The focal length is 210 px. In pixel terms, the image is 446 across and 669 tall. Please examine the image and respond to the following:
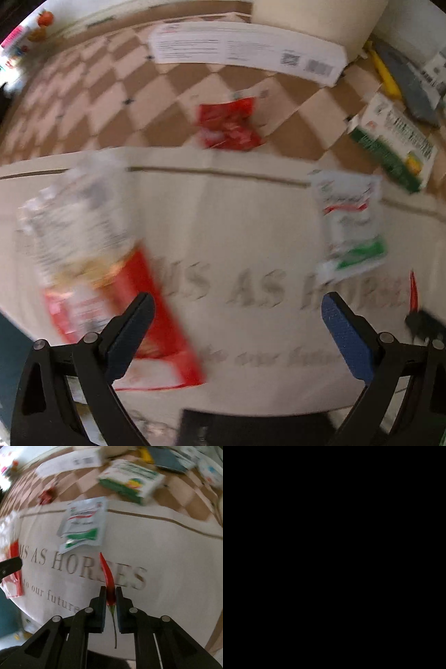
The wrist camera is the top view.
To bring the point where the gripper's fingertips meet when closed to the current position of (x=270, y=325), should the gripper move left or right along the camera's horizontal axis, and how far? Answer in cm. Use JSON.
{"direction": "right", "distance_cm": 3.5}

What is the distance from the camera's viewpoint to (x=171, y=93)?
20.6cm

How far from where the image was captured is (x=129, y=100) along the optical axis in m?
0.207

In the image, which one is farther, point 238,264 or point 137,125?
point 137,125

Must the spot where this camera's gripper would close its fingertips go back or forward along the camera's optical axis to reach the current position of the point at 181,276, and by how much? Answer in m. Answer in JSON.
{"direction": "forward", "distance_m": 0.044}

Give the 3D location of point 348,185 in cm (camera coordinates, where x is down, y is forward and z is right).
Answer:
(-3.8, 17.9, 12.6)

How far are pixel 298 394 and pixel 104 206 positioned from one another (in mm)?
277

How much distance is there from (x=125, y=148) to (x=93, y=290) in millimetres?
147

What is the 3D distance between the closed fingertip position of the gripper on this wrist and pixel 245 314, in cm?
5.5

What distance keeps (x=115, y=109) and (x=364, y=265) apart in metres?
0.332

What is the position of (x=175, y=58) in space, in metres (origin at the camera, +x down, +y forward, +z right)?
(-0.211, 0.200, -0.064)

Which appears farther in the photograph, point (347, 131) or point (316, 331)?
point (347, 131)

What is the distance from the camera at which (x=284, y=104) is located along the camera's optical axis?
0.654ft

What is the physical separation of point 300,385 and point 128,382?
0.597 feet

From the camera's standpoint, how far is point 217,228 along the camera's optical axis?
0.178m

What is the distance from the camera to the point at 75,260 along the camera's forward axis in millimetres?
172

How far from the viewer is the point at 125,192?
0.184 meters

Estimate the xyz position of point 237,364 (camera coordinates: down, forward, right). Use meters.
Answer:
(0.130, 0.159, 0.012)

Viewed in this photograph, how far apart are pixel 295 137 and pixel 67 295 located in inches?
11.70

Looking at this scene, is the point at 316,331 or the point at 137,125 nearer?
the point at 316,331

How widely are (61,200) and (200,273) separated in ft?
0.596

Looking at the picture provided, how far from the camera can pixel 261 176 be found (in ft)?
0.605

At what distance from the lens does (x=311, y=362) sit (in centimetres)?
15.5

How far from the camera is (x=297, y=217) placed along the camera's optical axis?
17.6 centimetres

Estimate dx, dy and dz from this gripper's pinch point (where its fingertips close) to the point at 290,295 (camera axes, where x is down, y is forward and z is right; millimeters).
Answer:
(23, 37, 52)
